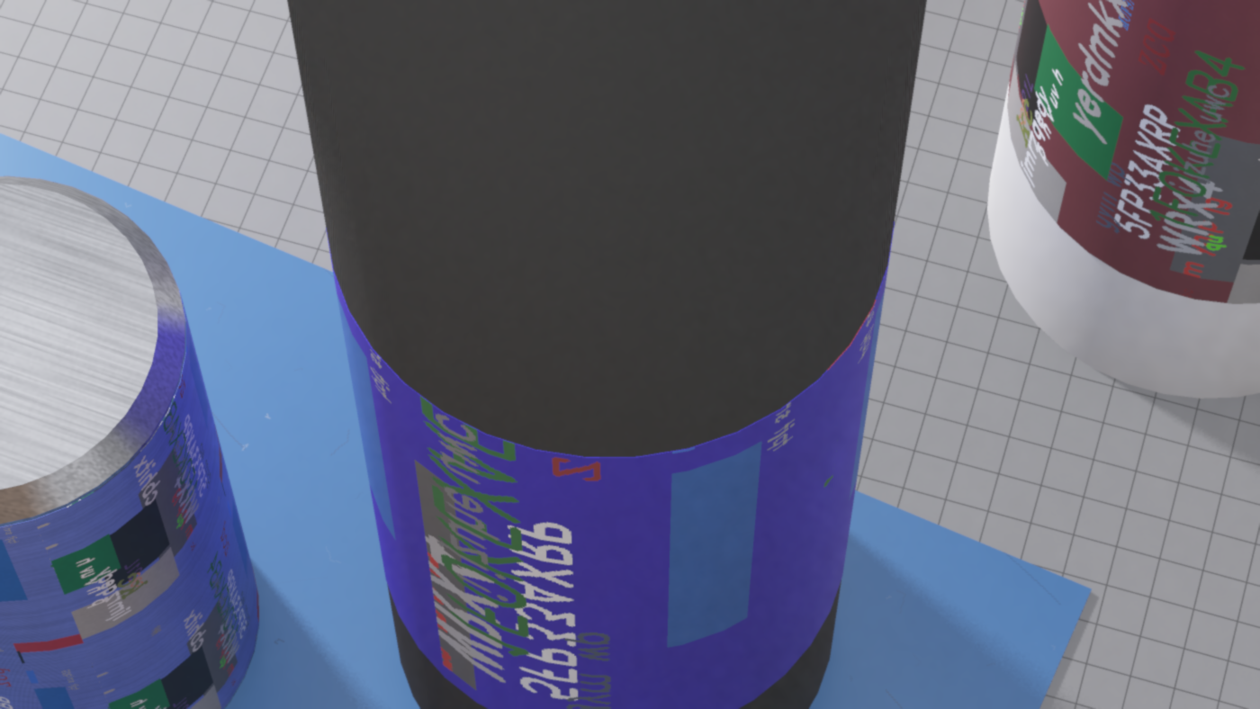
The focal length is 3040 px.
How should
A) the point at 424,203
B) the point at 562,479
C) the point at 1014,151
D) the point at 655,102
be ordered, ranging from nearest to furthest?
the point at 655,102, the point at 424,203, the point at 562,479, the point at 1014,151

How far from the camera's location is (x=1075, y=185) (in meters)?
0.590

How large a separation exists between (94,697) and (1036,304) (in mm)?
213

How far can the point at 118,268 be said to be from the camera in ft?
1.656

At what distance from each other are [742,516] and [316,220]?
19.9 cm

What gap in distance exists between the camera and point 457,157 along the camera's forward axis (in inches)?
15.19

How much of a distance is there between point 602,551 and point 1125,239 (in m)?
0.158

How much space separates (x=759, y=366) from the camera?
438mm

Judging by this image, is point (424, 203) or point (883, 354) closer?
point (424, 203)

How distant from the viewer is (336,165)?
0.419 m

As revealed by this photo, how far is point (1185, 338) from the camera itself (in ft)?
2.006

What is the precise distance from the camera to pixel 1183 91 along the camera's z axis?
0.542m

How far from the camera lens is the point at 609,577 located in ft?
1.603

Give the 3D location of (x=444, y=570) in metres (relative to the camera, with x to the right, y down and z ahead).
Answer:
(-0.031, 0.036, 0.511)

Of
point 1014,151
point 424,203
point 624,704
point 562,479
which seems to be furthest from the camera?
point 1014,151

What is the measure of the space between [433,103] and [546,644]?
0.156 m

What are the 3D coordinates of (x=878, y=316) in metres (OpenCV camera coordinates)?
(0.039, -0.006, 0.477)

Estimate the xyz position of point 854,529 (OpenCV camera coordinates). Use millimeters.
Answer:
(45, 35, 616)

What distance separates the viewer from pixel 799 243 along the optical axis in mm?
413

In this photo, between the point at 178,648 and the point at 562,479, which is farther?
the point at 178,648

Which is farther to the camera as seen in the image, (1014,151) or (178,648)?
(1014,151)

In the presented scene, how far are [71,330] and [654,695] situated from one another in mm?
121

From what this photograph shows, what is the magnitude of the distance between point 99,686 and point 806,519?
137 millimetres
